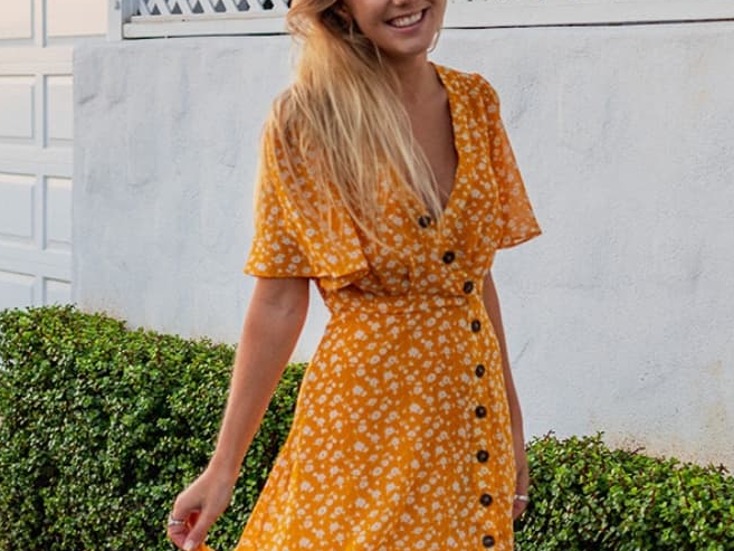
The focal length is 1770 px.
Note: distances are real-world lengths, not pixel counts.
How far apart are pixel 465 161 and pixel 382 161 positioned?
208 mm

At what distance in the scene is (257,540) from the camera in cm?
338

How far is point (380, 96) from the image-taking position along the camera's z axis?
10.7 feet

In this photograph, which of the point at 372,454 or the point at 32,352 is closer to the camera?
the point at 372,454

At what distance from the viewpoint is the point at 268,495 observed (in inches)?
134

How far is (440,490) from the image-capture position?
3.27m

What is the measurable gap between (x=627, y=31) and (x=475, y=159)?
1650 mm

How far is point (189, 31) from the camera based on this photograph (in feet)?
22.1

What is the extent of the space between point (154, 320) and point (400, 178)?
367 cm

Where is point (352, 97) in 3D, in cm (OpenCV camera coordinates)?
(-3, -32, 324)

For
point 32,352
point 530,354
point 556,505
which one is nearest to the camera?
point 556,505

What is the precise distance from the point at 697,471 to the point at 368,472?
4.27ft

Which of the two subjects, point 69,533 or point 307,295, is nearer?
point 307,295

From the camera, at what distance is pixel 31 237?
31.2 ft

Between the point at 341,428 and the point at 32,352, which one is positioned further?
the point at 32,352

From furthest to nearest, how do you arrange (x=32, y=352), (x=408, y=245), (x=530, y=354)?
(x=32, y=352) > (x=530, y=354) > (x=408, y=245)

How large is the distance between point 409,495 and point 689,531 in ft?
2.98

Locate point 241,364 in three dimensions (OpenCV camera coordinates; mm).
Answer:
(-231, 165, 3268)

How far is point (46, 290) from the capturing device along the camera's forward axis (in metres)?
9.47

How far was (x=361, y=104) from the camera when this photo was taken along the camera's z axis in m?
3.23

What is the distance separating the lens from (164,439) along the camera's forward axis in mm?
5519

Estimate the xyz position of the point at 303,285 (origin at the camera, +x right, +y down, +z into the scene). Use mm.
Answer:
(-118, 19, 3290)

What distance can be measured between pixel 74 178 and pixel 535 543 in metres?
3.48
